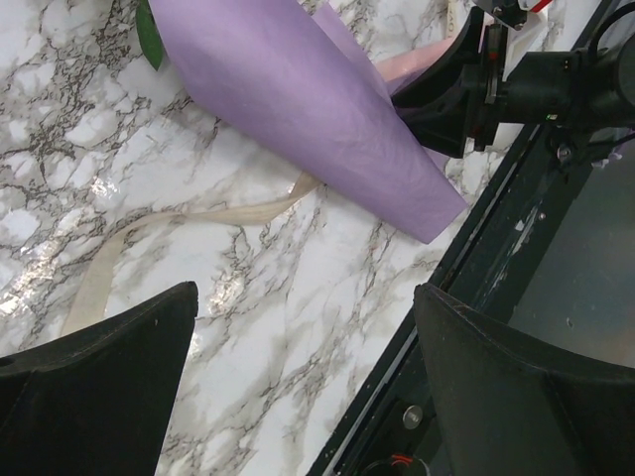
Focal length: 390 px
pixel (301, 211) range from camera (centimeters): 38.9
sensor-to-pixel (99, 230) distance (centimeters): 31.0
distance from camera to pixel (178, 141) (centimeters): 33.1
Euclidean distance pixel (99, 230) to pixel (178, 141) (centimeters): 9.7
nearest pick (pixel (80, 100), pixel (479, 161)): pixel (80, 100)
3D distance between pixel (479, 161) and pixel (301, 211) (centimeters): 25.9
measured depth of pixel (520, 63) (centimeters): 30.2
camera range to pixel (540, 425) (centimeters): 6.5
